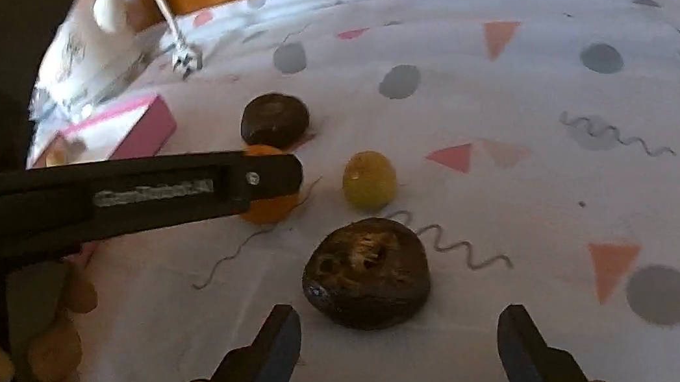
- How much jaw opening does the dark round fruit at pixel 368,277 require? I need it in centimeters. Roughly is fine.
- Around 5cm
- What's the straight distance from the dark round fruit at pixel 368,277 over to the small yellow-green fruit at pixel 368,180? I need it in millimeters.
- Around 55mm
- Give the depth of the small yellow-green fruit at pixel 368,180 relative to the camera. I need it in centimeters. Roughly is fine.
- Around 18cm
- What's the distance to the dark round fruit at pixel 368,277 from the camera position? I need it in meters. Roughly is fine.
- Around 0.14m
